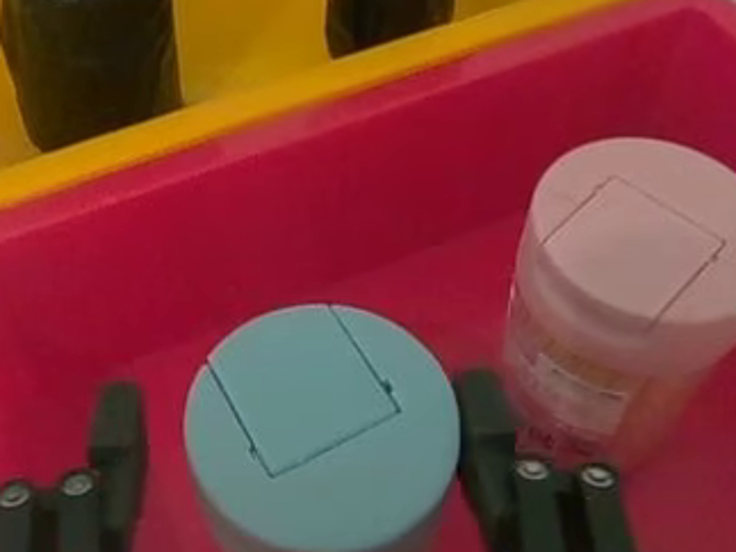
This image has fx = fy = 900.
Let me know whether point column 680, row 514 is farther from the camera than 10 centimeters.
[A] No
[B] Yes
[B] Yes
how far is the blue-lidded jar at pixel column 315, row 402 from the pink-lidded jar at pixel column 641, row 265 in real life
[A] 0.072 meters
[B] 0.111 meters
[A] 0.072 meters
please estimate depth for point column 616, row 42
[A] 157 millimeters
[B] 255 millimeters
[B] 255 millimeters
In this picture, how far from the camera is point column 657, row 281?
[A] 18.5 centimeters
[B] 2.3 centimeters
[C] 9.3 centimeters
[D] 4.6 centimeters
[A] 18.5 centimeters
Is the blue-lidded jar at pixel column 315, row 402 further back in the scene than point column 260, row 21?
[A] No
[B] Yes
[A] No
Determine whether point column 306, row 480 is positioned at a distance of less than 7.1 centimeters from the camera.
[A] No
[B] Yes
[A] No
